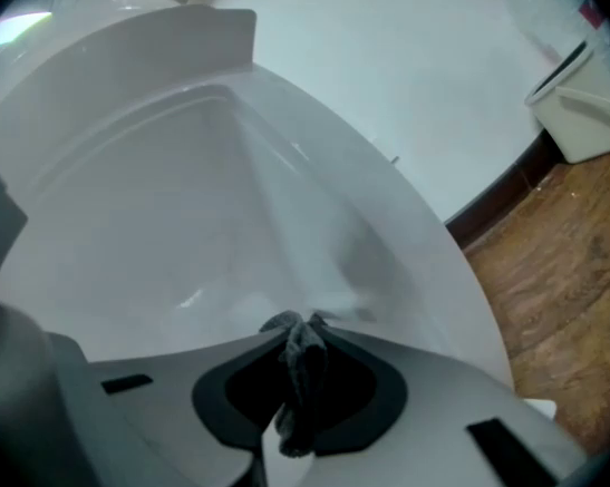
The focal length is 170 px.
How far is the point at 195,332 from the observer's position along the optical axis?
15.7 centimetres

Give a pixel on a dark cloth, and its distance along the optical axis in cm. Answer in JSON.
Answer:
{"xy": [300, 388], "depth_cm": 7.7}

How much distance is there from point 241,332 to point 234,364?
0.13 metres

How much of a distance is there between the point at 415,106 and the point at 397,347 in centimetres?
55.6

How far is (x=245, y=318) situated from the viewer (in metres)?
0.18

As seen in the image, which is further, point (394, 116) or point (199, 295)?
point (394, 116)

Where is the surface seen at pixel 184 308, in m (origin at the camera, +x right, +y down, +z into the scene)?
(-0.138, 0.074, 0.162)

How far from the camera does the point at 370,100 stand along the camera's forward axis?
37.8 cm

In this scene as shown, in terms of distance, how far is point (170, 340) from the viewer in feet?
0.48

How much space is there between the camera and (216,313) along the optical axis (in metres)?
0.17

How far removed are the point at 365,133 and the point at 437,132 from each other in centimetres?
20.1

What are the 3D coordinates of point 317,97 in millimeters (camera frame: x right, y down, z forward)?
(39, -474, 444)

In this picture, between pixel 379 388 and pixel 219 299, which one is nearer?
pixel 379 388

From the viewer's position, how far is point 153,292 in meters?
0.15

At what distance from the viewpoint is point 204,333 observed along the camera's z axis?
15.9cm

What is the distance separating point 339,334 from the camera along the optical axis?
0.288ft

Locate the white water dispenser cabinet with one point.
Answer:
[194,205]

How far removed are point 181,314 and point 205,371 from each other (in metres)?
0.15

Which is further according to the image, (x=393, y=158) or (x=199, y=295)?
(x=393, y=158)
